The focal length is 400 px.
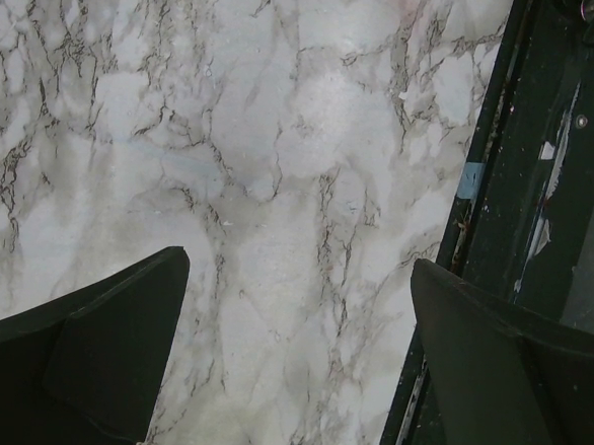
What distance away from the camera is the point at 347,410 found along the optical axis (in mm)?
319

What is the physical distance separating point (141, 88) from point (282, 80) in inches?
3.65

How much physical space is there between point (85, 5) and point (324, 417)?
1.085 feet

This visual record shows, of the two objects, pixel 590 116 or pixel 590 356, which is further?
pixel 590 116

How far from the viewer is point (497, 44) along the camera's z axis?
322 mm

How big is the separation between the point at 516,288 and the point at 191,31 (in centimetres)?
33.9

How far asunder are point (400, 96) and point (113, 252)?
0.235 m

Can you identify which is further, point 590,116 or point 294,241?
point 590,116

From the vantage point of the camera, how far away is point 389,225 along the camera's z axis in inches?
12.28

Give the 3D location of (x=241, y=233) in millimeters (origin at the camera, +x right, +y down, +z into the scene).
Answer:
(-39, 8, 280)

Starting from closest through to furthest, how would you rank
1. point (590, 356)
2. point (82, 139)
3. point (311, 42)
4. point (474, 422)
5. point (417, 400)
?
1. point (590, 356)
2. point (474, 422)
3. point (82, 139)
4. point (311, 42)
5. point (417, 400)

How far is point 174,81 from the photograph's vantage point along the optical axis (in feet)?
0.846

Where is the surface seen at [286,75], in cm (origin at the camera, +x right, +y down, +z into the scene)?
(-0.7, -10.3, 27.7)

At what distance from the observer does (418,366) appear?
0.338 m

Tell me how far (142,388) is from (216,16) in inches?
9.24

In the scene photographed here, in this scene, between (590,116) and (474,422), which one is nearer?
(474,422)

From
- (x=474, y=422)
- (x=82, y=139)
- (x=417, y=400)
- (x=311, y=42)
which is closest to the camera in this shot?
(x=474, y=422)

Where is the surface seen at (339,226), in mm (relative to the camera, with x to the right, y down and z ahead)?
(32, 3, 300)

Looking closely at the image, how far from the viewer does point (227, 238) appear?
0.278 m

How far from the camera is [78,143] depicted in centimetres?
24.7

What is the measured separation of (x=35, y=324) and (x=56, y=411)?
0.017 m

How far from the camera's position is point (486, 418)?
0.083m

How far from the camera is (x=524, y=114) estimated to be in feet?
1.113
